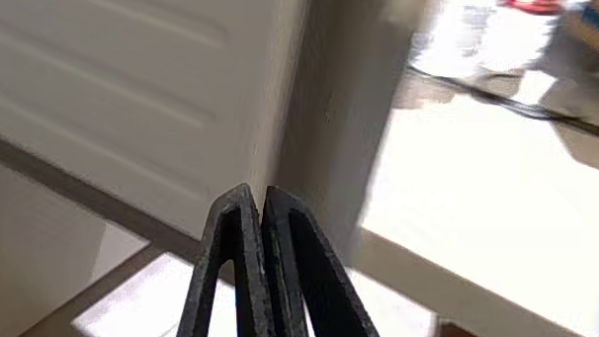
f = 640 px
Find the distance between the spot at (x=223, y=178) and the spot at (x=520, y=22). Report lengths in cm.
48 centimeters
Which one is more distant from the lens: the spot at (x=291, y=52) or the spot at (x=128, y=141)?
The spot at (x=128, y=141)
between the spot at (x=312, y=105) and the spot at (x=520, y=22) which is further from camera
The spot at (x=520, y=22)
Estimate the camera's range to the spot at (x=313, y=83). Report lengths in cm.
39 centimeters
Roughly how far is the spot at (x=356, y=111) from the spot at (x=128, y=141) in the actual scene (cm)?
15 centimeters
